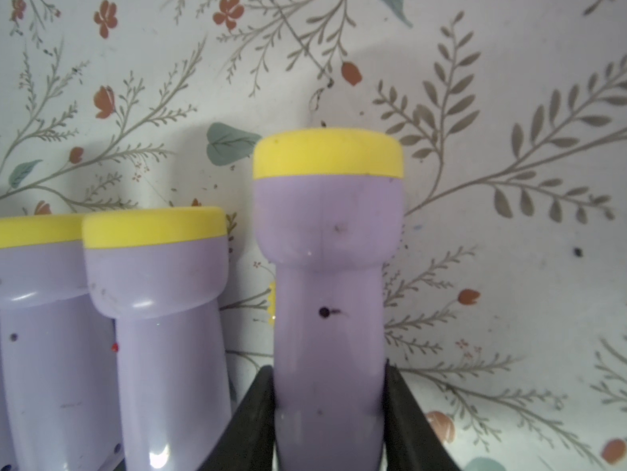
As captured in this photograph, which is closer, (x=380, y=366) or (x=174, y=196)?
(x=380, y=366)

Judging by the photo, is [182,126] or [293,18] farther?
[182,126]

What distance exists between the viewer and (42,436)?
0.117 m

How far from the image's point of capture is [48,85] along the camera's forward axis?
0.159m

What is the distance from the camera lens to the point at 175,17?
130 millimetres

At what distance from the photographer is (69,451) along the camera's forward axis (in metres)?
0.119

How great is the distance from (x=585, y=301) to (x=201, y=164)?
0.156m

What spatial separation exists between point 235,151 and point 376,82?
6.6 cm

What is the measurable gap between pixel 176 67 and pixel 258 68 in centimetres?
4.5

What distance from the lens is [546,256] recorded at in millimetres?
85

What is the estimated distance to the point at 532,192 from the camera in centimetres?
8.6

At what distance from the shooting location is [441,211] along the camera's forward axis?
0.095 m

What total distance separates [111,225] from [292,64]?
8.7 centimetres

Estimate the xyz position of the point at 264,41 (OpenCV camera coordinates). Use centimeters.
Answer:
(-2.1, -7.8, 11.5)

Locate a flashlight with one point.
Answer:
(326, 244)

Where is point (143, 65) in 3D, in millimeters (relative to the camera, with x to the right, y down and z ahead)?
(-84, -79, 137)

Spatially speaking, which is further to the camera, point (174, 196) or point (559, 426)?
point (174, 196)

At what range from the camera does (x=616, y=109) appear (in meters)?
0.077
